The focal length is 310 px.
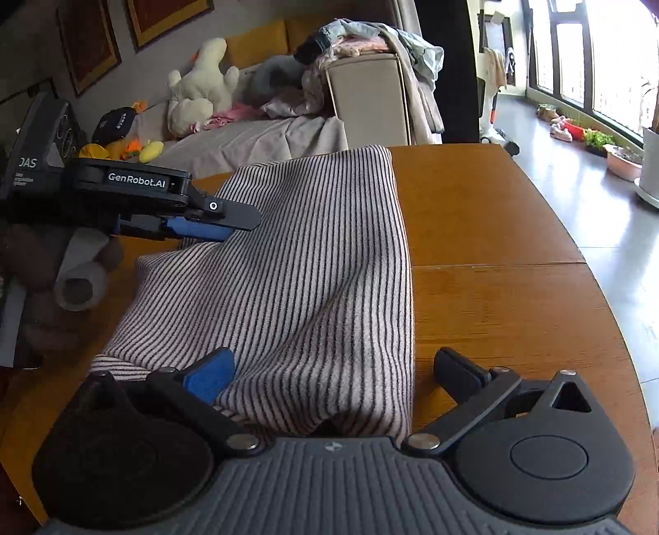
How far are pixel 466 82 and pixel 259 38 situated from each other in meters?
1.151

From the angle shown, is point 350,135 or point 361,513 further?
point 350,135

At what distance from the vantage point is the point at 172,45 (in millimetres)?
1396

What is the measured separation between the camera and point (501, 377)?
0.082 meters

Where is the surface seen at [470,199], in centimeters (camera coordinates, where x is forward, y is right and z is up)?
(26.6, 13.1, 7.6)

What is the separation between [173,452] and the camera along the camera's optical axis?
0.047 meters

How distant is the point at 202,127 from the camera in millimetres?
1374

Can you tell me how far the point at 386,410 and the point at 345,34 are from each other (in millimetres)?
1093

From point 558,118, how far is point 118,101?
3875 mm

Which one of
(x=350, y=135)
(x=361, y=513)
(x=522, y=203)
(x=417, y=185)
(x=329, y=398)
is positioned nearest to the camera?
(x=361, y=513)

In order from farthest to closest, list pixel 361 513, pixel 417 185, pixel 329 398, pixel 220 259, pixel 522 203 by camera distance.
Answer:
pixel 417 185 > pixel 522 203 > pixel 220 259 > pixel 329 398 > pixel 361 513

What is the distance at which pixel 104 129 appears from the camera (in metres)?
1.515

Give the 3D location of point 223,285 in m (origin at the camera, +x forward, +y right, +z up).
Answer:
(0.199, -0.075, -0.004)

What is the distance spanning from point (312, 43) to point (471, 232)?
3.247 feet

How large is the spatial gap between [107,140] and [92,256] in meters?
2.222

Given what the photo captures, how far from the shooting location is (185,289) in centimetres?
20.1

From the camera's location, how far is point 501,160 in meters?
0.327

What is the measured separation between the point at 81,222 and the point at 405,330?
0.653ft

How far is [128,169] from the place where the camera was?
124 mm

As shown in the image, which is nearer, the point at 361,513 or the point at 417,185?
the point at 361,513

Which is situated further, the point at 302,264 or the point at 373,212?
the point at 373,212

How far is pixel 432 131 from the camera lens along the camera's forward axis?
1.165m

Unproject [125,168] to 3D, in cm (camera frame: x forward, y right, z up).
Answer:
(12.3, -10.7, 5.7)
